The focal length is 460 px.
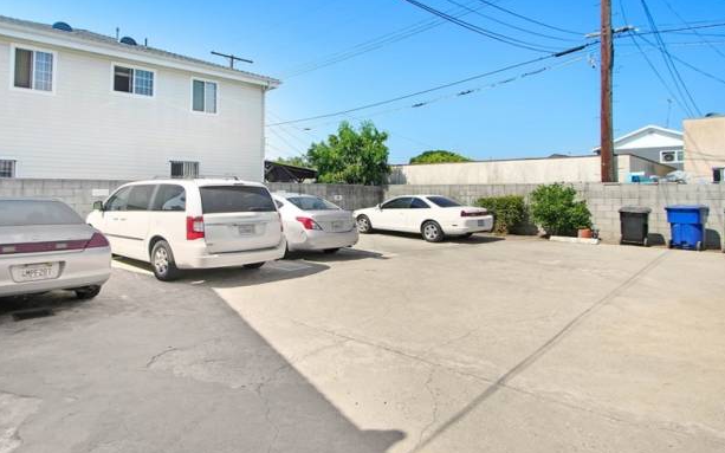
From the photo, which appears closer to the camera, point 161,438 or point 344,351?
point 161,438

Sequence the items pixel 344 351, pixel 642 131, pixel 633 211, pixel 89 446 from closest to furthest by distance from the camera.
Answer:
pixel 89 446 → pixel 344 351 → pixel 633 211 → pixel 642 131

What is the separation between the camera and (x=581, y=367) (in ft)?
13.3

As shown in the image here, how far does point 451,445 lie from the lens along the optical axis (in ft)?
9.01

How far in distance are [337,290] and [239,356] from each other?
9.52 feet

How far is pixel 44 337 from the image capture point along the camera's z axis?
4.38 meters

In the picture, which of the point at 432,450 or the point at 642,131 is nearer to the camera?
the point at 432,450

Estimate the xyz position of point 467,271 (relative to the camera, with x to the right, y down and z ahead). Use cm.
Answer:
(194, 85, 862)

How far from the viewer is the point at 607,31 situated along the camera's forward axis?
50.0 ft

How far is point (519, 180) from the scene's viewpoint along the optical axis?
69.4 feet

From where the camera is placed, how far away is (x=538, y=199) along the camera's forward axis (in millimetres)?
14884

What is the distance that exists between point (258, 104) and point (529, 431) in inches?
653

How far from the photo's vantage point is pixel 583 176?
1929 centimetres

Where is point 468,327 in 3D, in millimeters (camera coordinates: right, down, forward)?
(1180, 1132, 5168)

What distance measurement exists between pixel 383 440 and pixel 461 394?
0.91 meters

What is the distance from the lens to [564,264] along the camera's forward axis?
385 inches

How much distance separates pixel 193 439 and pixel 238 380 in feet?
2.92

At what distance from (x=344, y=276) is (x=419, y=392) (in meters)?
4.59

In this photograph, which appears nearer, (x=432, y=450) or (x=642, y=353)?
(x=432, y=450)

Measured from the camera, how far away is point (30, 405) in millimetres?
2985

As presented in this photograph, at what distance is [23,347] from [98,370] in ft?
3.76

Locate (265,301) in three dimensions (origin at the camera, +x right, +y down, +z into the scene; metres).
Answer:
(-1.35, 1.03, 6.17)

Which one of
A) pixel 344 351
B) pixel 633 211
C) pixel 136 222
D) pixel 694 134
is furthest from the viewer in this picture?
pixel 694 134
